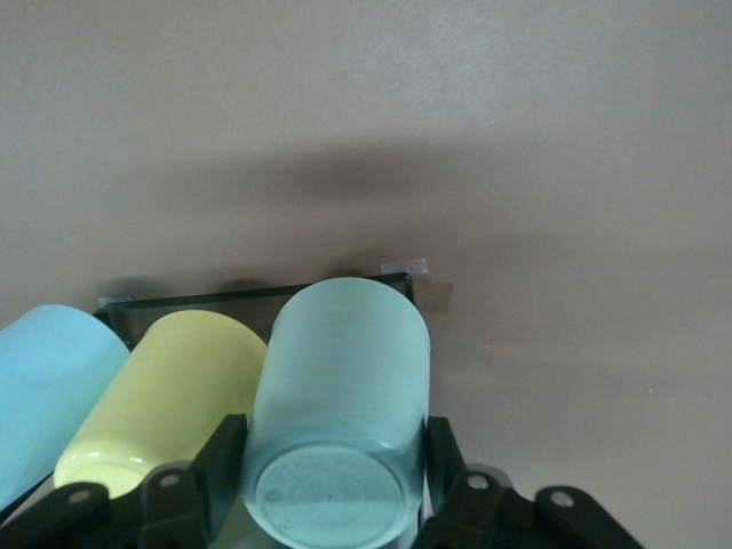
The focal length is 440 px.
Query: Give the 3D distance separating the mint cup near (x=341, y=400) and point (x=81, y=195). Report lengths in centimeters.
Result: 25.9cm
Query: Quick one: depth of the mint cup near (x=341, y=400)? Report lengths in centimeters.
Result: 13.4cm
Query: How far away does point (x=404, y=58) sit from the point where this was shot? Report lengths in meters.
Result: 0.249m
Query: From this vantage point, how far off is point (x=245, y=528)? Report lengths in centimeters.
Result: 19.7cm
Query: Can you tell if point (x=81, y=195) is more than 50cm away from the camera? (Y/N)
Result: N
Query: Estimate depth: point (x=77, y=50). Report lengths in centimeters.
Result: 26.0cm
